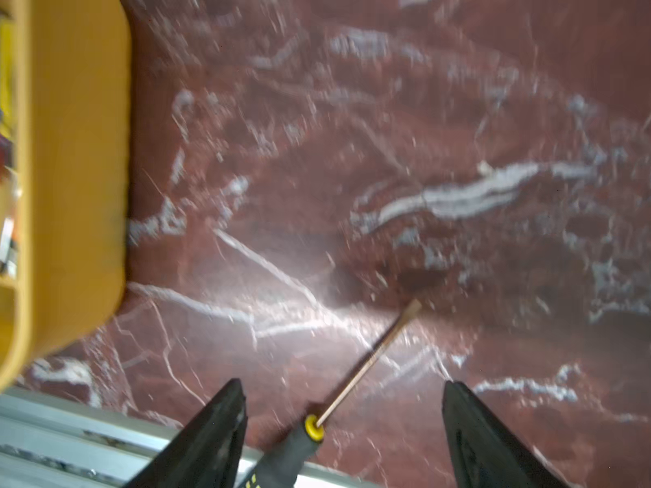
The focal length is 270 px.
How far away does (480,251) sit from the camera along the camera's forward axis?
6.12 inches

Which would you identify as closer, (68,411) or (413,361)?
(413,361)

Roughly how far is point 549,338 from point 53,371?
1.152ft

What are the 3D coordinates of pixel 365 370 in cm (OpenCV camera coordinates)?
(2.6, 7.6, 17.6)

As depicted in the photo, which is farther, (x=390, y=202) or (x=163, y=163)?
(x=163, y=163)

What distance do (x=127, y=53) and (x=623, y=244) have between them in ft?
1.029

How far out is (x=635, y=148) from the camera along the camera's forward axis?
0.135 metres

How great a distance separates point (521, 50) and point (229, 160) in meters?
0.181

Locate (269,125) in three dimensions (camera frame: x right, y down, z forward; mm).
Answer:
(-35, -70, 174)

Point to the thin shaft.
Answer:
(365, 364)

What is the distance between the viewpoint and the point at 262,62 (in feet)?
0.562

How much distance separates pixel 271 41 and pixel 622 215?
22.1 centimetres

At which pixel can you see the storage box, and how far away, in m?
(74, 169), 0.152 m

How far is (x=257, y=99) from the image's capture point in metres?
0.174

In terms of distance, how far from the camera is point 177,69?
0.183 m

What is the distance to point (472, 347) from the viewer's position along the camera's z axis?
0.161m

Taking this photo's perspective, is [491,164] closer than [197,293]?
Yes

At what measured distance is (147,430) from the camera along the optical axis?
0.215 metres

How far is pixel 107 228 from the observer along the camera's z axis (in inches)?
7.03
